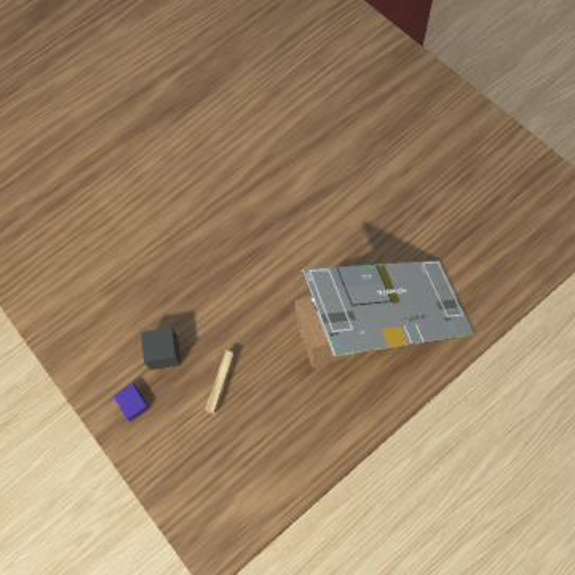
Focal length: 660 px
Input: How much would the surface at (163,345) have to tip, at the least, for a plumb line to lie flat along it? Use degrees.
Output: 89 degrees
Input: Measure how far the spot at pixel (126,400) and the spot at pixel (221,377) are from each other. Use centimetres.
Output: 13.2 centimetres
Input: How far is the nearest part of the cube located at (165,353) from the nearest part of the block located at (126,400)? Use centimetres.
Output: 3.0 centimetres
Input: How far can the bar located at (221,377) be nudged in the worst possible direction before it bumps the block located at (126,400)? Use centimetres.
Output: 8.0 centimetres
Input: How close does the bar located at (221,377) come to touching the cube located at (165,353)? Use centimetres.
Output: 5.8 centimetres
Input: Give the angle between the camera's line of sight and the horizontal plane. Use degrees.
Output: 69 degrees
